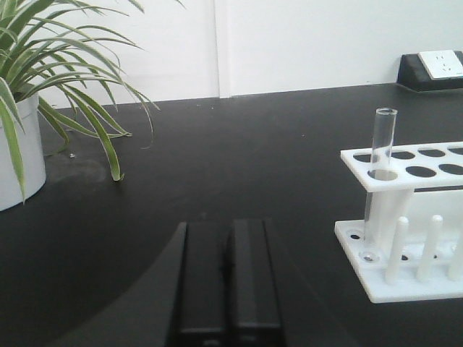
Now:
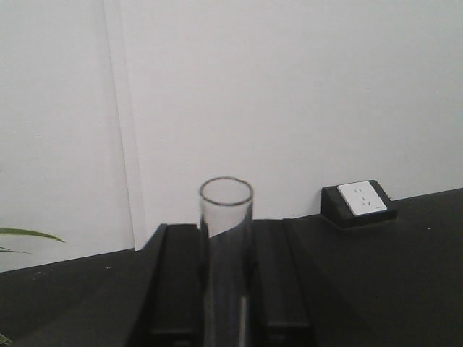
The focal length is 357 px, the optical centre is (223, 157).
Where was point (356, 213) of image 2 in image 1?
[434, 77]
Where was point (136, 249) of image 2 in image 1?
[220, 96]
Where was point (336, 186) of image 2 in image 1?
[417, 54]
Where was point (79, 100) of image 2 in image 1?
out of view
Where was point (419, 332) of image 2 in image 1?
out of view
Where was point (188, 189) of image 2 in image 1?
[269, 44]
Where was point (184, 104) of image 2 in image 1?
out of view
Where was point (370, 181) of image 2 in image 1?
[455, 51]
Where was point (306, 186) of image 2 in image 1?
[385, 51]
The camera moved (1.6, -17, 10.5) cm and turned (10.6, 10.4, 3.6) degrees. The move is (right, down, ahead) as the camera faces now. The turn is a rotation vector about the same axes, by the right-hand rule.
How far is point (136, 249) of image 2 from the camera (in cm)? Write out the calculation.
Match in image 1: (220, 96)
Lens distortion: small
Without the rotation = (220, 96) rotated by (-10.6, -10.4, -3.6) degrees = (153, 165)
Shift in y = 165 - 249 = -84 px
Pixels from centre = 165 - 157 = 8 px
Depth = (focal length · move down - pixels from centre · move ahead) / shift = (357 · (-17) - 8 · 10.5) / (-84) = (-6069 - 84) / (-84) = -6153 / (-84) = 73.2 cm
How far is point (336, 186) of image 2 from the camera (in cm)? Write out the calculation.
Match in image 1: (417, 54)
Lens distortion: small
Without the rotation = (417, 54) rotated by (-10.6, -10.4, -3.6) degrees = (331, 119)
Shift in y = 119 - 186 = -67 px
Pixels from centre = 119 - 157 = -38 px
Depth = (focal length · move down - pixels from centre · move ahead) / shift = (357 · (-17) - (-38) · 10.5) / (-67) = (-6069 - (-399)) / (-67) = -5670 / (-67) = 84.6 cm
